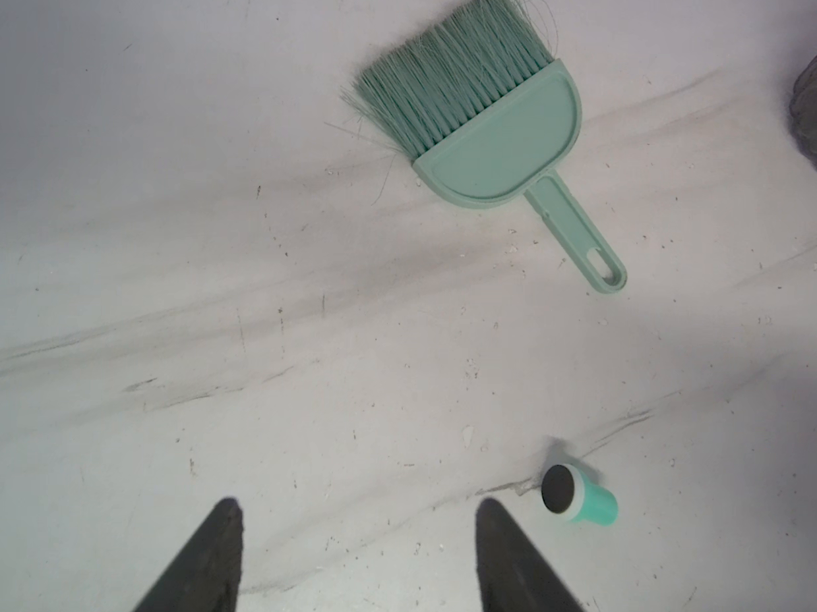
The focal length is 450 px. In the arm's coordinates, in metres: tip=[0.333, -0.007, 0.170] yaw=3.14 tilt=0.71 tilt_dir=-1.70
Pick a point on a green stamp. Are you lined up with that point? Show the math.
Green stamp: pixel (577, 499)
Going straight down, the gripper lands at: (336, 442)
Gap right in the picture: about 0.122 m
Gap up in the picture: about -0.027 m
Picture right, in the arm's axes = (cos(yaw), sin(yaw)) = (cos(3.14), sin(3.14)) = (-1.000, 0.002)
Picture up, in the arm's axes = (-sin(yaw), cos(yaw)) = (-0.002, -1.000)
Move = gap right * picture right + gap up * picture up = 0.122 * (-1.000, 0.002) + (-0.027) * (-0.002, -1.000) = (-0.122, 0.027) m
Goal = tip + move = (0.333, -0.007) + (-0.122, 0.027) = (0.211, 0.020) m
Length of the move = sqrt((-0.122)^2 + 0.027^2) = 0.125 m
Lined up (within 0.02 m)? 0.125 >= 0.02, so no
